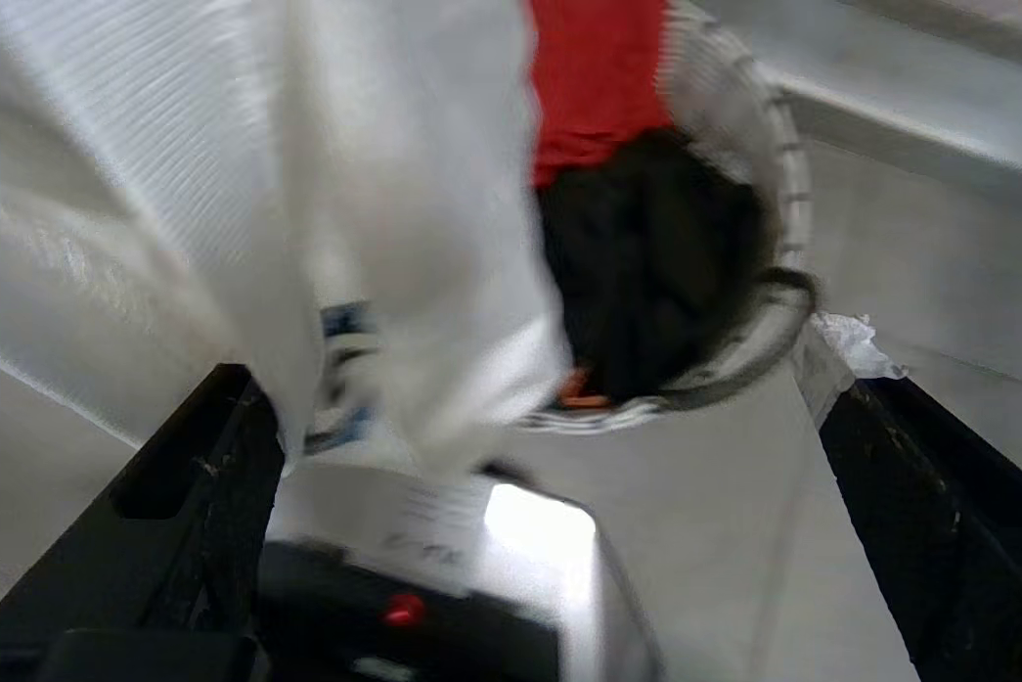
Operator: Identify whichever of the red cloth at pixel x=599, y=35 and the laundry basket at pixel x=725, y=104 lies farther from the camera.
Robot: the laundry basket
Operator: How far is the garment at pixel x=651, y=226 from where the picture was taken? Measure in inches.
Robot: 19.0 inches
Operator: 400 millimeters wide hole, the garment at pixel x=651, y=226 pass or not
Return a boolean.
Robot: true
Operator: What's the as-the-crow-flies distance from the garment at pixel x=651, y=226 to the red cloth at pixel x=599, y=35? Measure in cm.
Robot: 14.1 centimeters
